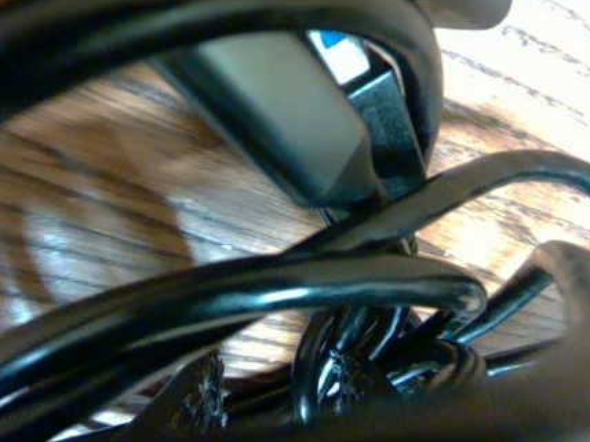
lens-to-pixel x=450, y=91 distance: 7.5 cm
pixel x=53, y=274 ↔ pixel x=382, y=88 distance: 6.0 cm
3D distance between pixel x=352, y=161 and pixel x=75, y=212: 4.3 cm
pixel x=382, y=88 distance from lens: 6.1 cm
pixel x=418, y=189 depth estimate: 6.8 cm
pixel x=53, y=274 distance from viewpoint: 7.3 cm
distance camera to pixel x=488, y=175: 7.1 cm
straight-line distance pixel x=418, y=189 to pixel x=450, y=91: 2.0 cm
